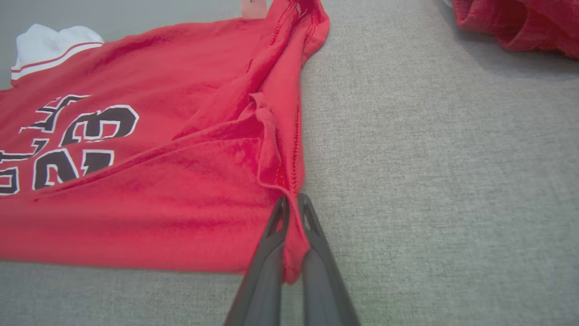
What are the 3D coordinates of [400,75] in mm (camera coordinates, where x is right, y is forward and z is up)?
(79, 153, 73)

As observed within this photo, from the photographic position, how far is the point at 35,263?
0.14 metres

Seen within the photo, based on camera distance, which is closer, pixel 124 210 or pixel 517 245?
pixel 517 245

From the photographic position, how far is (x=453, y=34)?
0.556ft

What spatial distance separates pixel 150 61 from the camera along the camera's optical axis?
0.21m

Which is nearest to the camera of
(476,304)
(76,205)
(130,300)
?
(476,304)

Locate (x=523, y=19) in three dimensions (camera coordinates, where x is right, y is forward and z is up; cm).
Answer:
(15.7, 13.4, 10.6)

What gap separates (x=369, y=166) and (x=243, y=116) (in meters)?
0.08

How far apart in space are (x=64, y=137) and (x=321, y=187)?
20.6cm

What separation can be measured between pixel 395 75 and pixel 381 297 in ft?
0.47

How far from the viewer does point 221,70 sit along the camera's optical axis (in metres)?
0.18

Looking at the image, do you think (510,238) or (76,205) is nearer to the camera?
(510,238)

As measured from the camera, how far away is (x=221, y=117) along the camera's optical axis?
0.14 meters

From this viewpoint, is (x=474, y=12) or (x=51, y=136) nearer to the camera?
(x=474, y=12)

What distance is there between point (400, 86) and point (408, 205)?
0.09m

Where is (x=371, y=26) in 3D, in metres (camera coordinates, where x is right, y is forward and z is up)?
(0.074, 0.192, 0.135)

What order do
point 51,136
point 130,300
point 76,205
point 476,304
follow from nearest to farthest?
point 476,304, point 130,300, point 76,205, point 51,136

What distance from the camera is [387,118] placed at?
0.14m

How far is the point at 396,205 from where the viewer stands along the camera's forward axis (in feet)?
0.37

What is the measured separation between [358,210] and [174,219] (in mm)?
100

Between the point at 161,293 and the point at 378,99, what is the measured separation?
17.0 cm

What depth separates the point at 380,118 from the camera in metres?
0.14

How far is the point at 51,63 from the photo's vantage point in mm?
242
